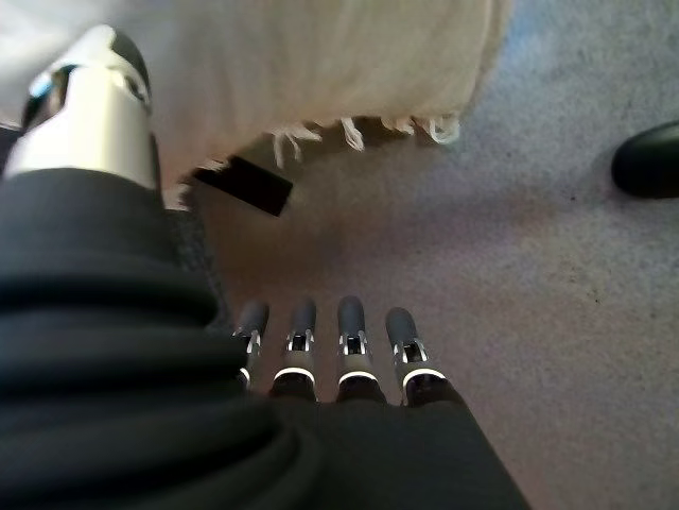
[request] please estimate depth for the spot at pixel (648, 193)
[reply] 24cm
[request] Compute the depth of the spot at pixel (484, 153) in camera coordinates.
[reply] 29cm
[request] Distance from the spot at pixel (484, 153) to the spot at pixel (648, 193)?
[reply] 13cm
